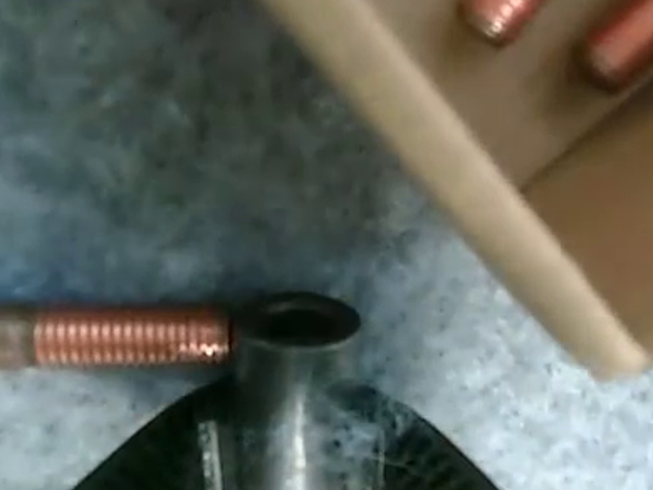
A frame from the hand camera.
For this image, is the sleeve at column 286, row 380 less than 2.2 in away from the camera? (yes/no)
No.
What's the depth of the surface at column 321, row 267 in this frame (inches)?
Roughly 4.5 in from the viewpoint.
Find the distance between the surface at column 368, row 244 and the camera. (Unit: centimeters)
I'd say 11.5 cm.
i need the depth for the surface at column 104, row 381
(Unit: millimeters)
Roughly 118 mm from the viewpoint.
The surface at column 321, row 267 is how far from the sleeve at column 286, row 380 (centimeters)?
Straight line: 2.3 cm.
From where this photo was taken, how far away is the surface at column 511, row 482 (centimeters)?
I'd say 12.6 cm.
